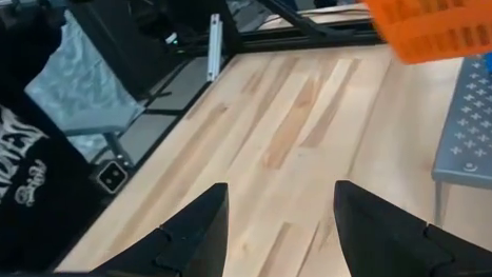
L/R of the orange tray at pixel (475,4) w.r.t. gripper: right
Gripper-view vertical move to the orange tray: up
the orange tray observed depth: 0.17 m
